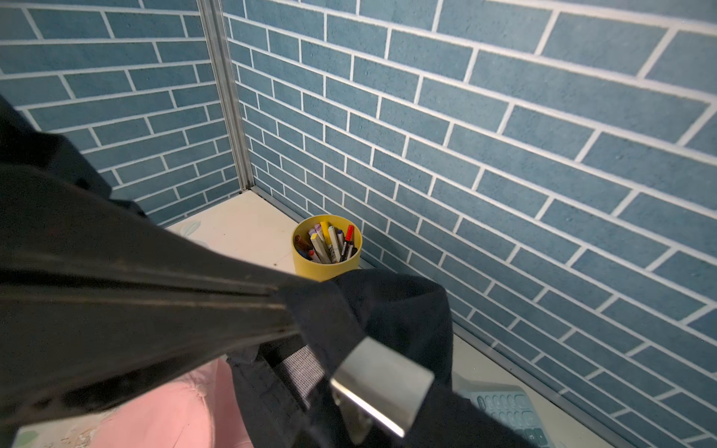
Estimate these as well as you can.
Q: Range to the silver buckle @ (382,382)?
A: 6.2 cm.
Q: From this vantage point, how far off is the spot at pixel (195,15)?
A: 53.6 cm.
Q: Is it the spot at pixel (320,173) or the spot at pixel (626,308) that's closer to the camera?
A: The spot at pixel (626,308).
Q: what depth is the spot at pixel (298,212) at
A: 71.8 cm.
